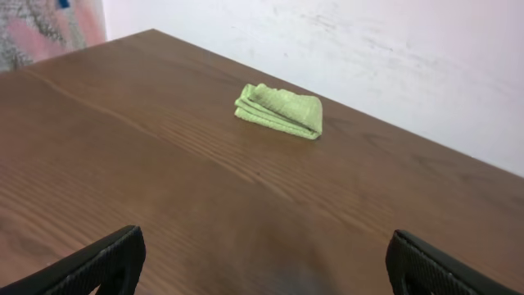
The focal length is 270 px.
Operator: Quick question, how long is the duller green cloth?
(A) 86 mm
(B) 157 mm
Robot: B
Operator: What's the depth to the duller green cloth?
(A) 246 mm
(B) 63 mm
(C) 124 mm
(D) 489 mm
Robot: D
